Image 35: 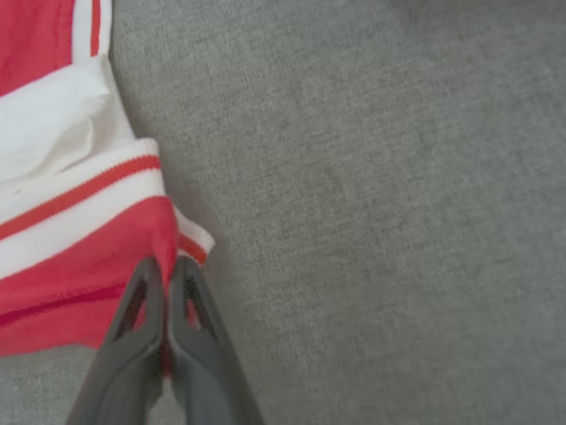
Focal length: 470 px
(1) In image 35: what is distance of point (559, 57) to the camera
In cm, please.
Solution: 13.1 cm.
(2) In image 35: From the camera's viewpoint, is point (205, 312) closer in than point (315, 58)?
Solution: Yes.
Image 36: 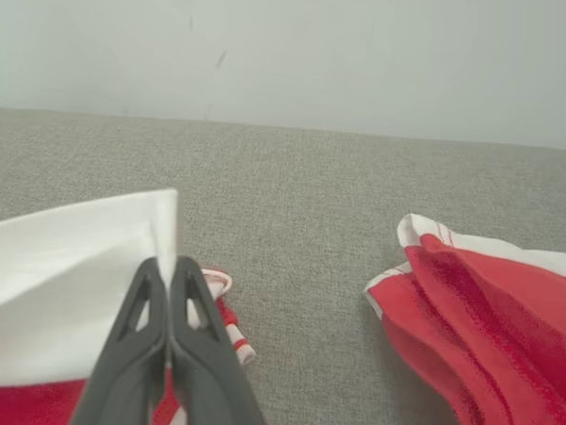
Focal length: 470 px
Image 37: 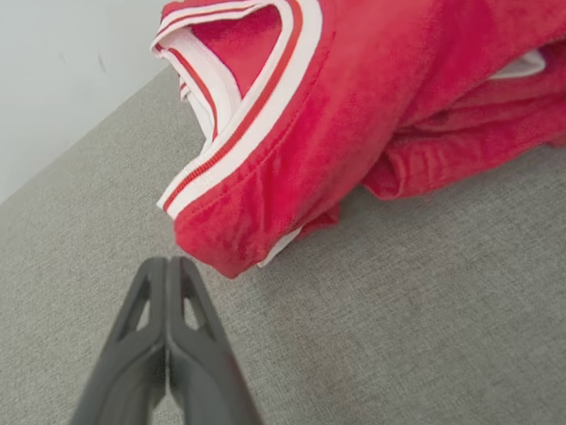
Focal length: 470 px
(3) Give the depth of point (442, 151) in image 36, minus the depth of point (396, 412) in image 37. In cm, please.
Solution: 21.8 cm.
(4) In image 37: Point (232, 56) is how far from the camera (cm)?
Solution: 23.7 cm.
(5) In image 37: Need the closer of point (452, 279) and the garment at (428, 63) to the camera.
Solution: The garment at (428, 63).
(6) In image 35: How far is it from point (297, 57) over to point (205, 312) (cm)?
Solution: 8.7 cm.
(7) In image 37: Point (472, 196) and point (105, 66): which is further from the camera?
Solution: Point (105, 66).
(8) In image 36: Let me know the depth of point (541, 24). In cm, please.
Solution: 47.5 cm.
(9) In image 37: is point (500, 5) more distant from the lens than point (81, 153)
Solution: No.
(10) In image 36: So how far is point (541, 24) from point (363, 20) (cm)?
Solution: 15.7 cm.
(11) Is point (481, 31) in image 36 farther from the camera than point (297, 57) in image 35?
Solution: Yes.
